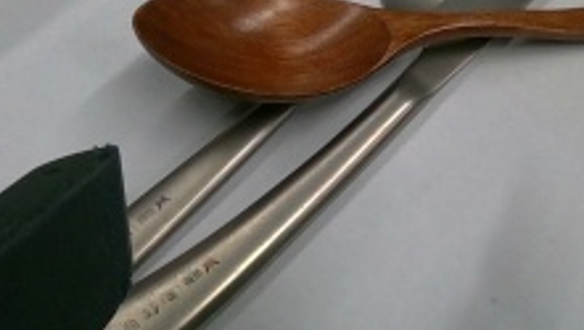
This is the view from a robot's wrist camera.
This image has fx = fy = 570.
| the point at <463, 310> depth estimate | 13 cm |
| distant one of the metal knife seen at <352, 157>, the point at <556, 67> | The point at <556, 67> |
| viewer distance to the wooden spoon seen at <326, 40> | 15 cm |
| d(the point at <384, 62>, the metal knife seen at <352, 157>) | 3 cm |
